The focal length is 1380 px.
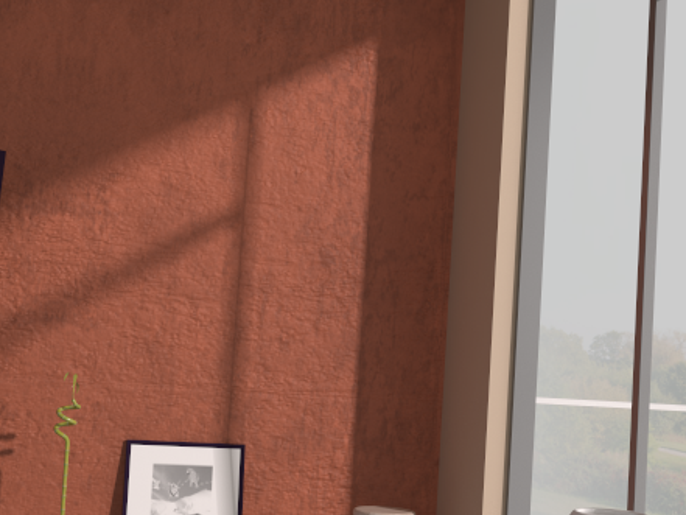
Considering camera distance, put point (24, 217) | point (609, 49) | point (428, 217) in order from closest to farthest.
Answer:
1. point (24, 217)
2. point (428, 217)
3. point (609, 49)

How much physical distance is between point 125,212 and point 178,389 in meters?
0.72

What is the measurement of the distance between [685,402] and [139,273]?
17397 millimetres

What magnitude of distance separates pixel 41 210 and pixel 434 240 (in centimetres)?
158

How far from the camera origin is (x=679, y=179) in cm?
2188

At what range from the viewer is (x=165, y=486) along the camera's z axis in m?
5.36

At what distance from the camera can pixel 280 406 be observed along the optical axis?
18.1 feet

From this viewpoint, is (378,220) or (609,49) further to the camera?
(609,49)

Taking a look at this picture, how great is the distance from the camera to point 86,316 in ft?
17.6

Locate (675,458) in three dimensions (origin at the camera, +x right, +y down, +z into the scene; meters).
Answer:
(5.21, 3.14, 21.53)

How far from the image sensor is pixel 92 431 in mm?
5351

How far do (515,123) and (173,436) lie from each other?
1.79 metres

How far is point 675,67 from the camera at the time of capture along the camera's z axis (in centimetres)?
2205

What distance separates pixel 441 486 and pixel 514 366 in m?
0.75

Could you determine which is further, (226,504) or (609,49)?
(609,49)

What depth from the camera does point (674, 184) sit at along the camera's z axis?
2190 centimetres

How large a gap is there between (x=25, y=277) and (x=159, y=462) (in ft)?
2.88

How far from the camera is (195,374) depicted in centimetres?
545

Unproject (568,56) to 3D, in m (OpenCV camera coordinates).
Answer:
(3.77, -3.36, 22.89)

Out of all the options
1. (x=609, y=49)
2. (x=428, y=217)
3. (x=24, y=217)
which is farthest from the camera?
(x=609, y=49)

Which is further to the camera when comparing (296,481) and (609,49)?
(609,49)

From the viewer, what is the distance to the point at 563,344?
22511 mm

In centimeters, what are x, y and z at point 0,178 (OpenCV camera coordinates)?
(-122, -28, 497)
